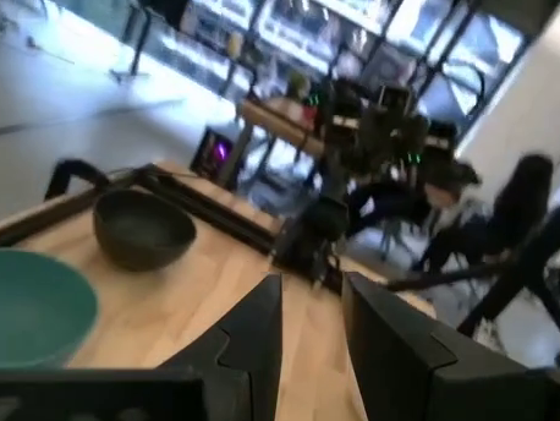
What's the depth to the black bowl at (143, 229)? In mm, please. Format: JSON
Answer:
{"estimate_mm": 633}
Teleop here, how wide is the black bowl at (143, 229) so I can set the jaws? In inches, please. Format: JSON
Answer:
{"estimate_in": 5.5}
